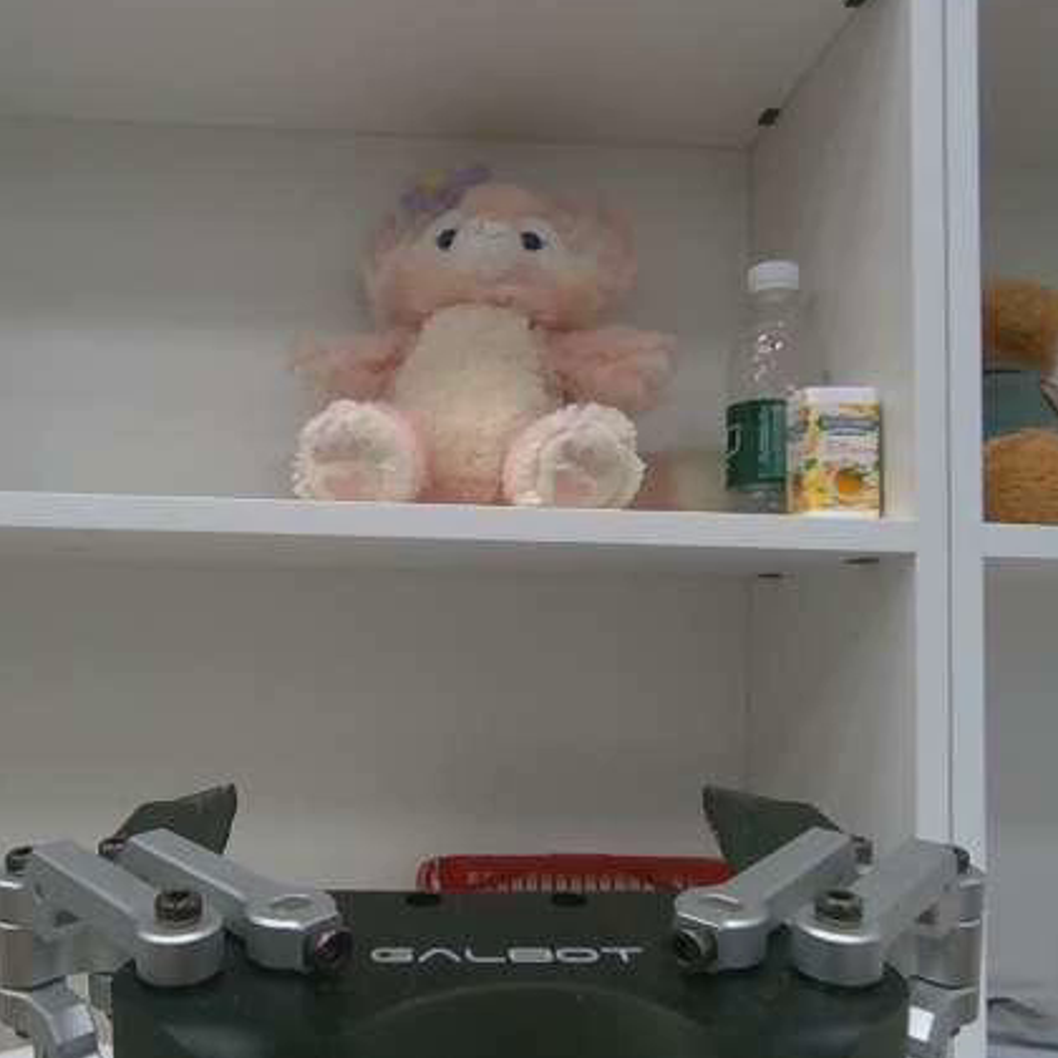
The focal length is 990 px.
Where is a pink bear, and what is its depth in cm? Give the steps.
Position in the image: (489, 394)
Opposite edges: (329, 340), (671, 349)
Size in pixels = sqrt((671 - 329)^2 + (349 - 340)^2) = 342 px
Actual size ≈ 22.5 cm
Depth = focal length * actual size / size in pixels = 990 * 22.5 / 342 = 65.1 cm
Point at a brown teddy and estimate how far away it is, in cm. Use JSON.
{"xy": [1049, 434], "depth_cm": 55.6}
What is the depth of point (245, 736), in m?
0.741
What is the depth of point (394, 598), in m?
0.753
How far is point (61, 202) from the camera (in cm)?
75.4
